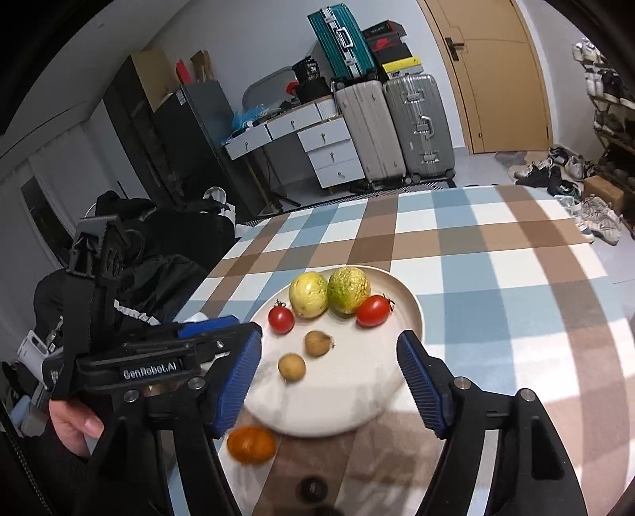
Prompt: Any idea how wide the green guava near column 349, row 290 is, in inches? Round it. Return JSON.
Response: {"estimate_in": 2}

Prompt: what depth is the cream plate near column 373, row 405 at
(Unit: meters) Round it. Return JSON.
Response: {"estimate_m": 0.17}

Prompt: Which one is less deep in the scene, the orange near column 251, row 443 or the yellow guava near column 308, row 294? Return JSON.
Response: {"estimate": "orange"}

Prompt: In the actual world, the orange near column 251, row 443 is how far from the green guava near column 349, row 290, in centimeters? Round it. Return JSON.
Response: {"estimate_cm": 17}

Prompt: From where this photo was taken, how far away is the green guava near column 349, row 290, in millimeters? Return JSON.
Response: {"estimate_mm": 240}

